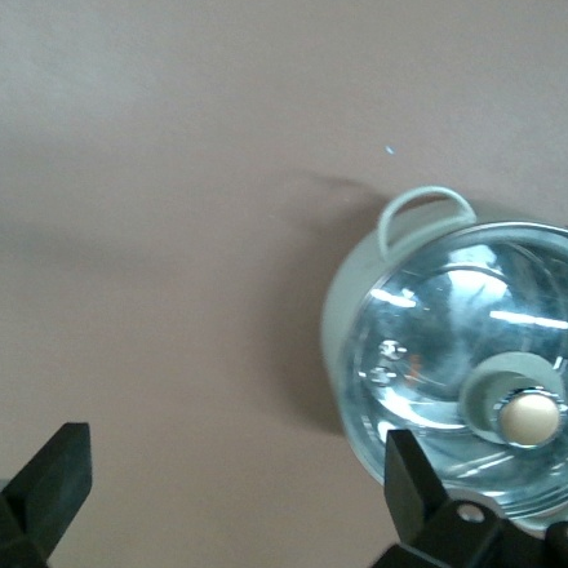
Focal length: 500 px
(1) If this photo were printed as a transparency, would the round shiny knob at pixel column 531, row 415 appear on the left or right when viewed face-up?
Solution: right
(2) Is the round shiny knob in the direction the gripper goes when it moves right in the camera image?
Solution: yes
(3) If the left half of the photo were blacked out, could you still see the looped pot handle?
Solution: yes
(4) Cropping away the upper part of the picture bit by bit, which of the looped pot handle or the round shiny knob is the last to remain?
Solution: the round shiny knob
